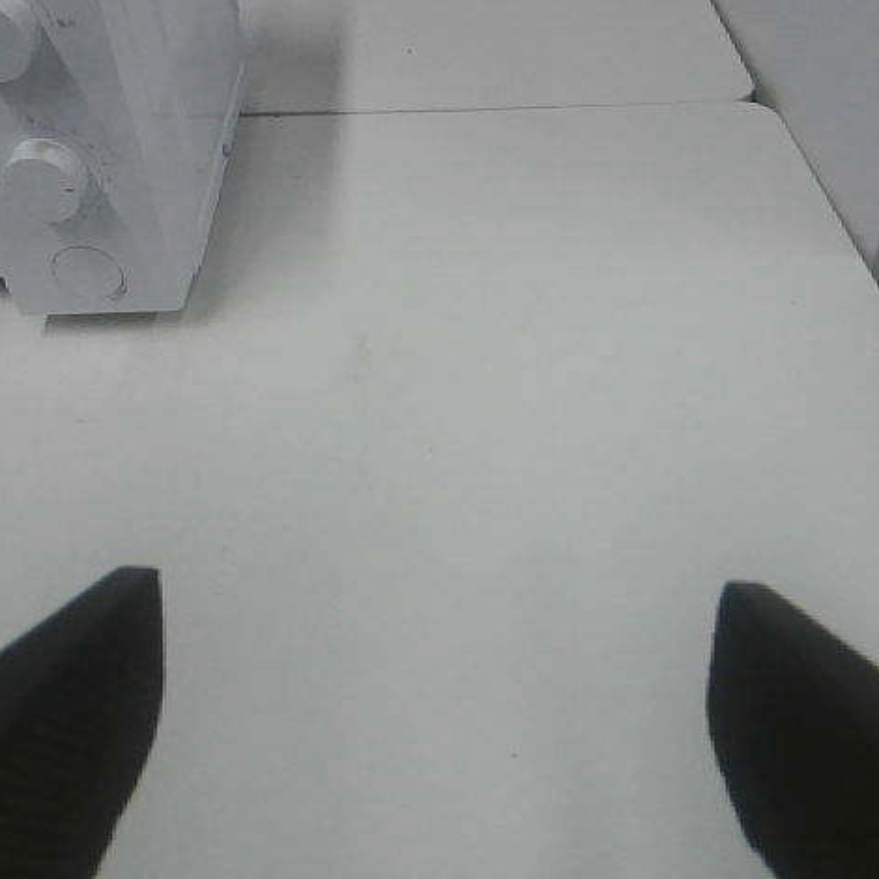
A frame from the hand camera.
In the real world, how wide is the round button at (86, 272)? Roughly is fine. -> 36 millimetres.
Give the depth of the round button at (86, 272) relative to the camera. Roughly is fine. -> 500 millimetres.
